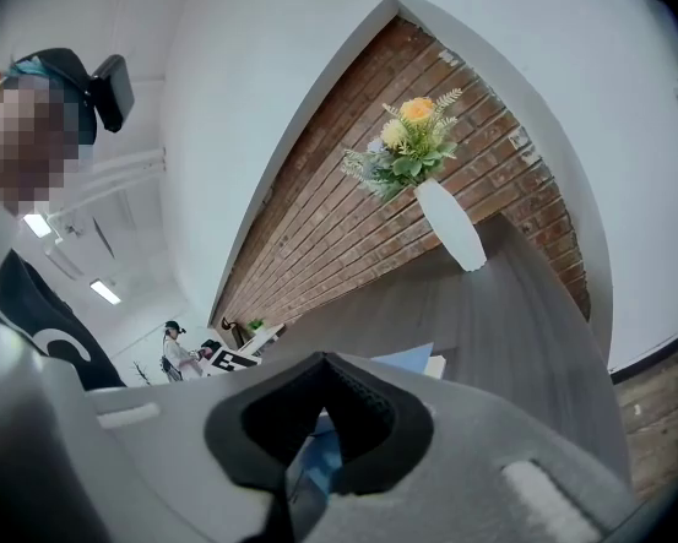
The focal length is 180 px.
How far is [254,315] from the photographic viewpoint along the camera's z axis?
1.87 meters

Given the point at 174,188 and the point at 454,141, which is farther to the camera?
the point at 174,188

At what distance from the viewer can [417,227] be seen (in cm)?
63.1

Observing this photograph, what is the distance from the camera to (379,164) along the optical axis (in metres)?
0.34

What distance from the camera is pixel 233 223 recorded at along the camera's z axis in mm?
1001

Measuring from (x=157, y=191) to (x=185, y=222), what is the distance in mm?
1062

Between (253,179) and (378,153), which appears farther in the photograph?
(253,179)

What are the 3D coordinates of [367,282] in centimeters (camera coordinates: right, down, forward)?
(13.3, 5.2, 87.1)

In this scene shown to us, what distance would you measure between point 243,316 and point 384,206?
84.27 inches

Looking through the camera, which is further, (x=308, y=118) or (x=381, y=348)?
(x=308, y=118)

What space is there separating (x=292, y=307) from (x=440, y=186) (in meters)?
1.23

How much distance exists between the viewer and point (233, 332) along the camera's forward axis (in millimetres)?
2304

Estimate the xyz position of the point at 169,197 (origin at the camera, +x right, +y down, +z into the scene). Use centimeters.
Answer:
(-190.2, -83.0, 153.0)

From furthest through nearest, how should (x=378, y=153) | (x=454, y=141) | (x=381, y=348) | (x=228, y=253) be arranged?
(x=228, y=253) > (x=454, y=141) > (x=381, y=348) > (x=378, y=153)

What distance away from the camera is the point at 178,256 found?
7.691 ft

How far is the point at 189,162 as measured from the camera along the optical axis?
39.08 inches

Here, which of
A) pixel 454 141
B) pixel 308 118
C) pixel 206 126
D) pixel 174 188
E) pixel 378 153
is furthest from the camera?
pixel 174 188

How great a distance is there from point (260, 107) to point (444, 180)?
731 mm

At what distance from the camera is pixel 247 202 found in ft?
2.77

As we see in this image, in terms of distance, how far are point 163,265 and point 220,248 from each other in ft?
10.55

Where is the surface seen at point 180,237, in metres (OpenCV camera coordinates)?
(-1.939, -0.415, 1.809)

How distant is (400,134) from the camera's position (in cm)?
27.4

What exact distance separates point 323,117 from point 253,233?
85.8 cm
